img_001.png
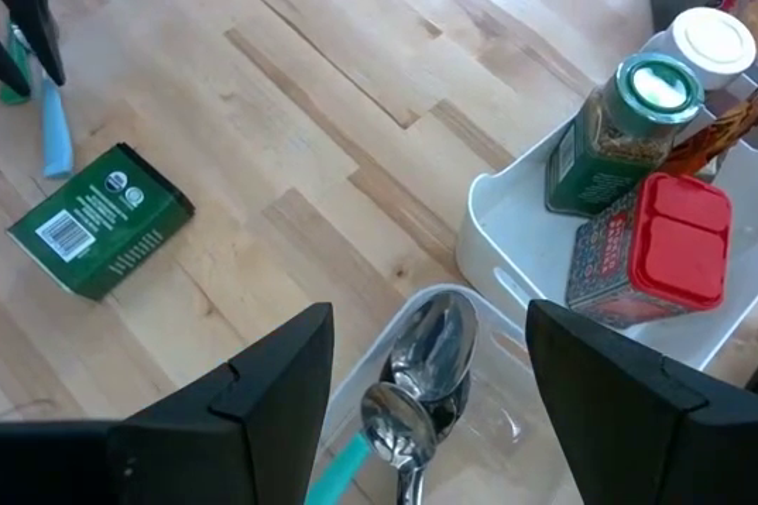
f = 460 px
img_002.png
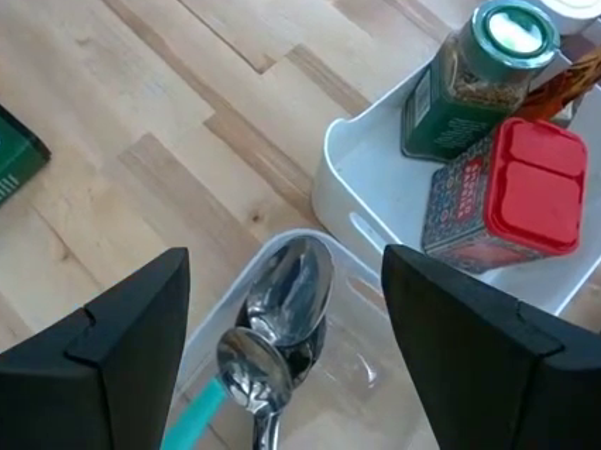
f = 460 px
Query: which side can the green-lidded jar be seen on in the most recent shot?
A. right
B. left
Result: A.
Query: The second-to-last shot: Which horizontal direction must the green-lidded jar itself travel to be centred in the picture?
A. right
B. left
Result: B.
